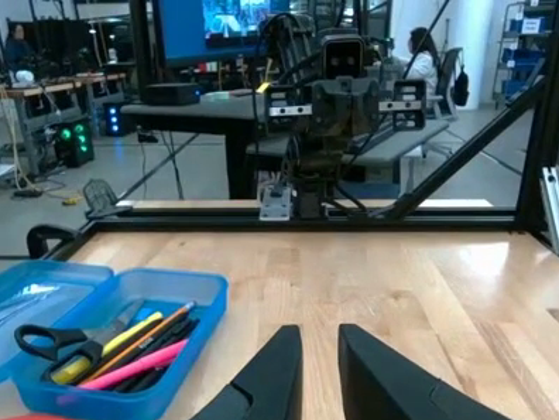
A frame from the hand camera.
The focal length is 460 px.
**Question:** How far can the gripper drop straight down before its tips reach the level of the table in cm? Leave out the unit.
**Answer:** 21.9

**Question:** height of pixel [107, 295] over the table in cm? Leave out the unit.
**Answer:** 2.2

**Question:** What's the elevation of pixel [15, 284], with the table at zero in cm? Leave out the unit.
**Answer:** 1.8

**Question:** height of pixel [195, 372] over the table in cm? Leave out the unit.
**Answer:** 0.0

